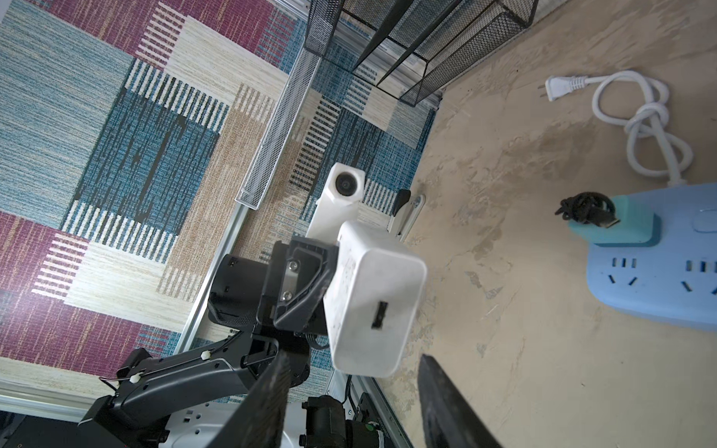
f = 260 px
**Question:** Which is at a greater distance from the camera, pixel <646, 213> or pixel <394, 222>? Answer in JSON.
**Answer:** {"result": "pixel <394, 222>"}

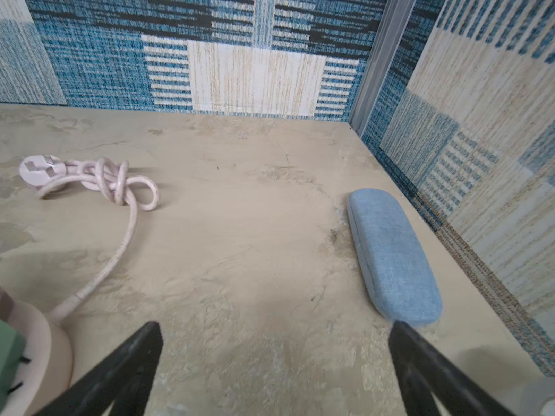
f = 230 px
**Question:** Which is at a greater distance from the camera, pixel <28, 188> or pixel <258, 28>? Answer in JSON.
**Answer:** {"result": "pixel <258, 28>"}

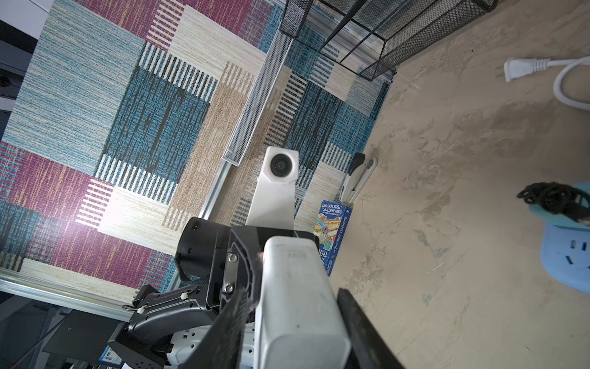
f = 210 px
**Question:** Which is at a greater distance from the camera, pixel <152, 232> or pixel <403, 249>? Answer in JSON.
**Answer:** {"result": "pixel <152, 232>"}

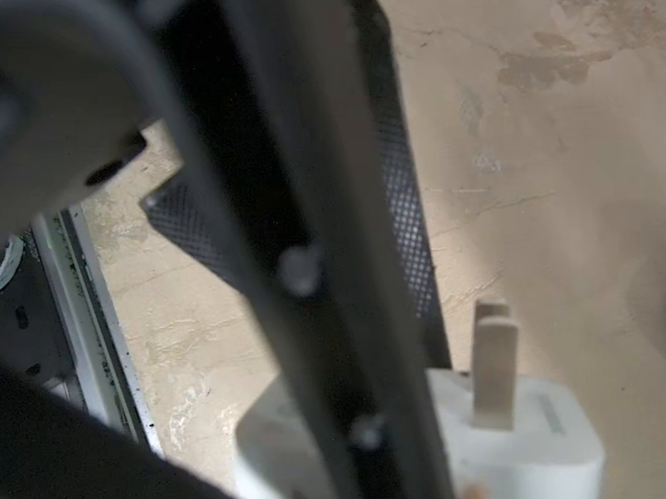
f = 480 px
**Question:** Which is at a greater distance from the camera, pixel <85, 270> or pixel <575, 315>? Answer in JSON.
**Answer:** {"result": "pixel <85, 270>"}

